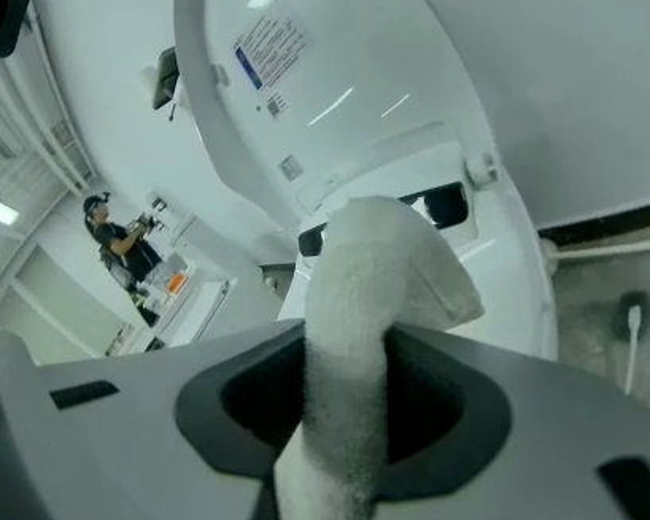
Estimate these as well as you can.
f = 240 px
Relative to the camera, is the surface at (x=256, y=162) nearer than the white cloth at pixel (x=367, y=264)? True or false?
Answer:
False.
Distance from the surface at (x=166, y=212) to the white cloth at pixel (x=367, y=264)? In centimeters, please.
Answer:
270.3 centimetres.
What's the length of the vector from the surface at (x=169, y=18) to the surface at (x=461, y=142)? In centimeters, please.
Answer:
82.9 centimetres.
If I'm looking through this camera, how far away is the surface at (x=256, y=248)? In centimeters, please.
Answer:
165.2 centimetres.
